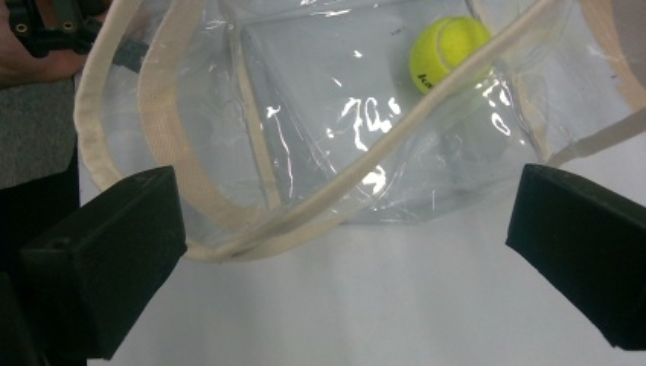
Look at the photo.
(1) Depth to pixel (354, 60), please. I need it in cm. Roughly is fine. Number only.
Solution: 31
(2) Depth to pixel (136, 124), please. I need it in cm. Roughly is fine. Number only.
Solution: 29
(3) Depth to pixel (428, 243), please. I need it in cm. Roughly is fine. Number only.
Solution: 27
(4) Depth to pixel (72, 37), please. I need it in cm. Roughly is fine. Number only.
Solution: 19
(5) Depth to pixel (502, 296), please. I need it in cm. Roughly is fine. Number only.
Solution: 26
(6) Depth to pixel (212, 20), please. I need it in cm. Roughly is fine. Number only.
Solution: 30
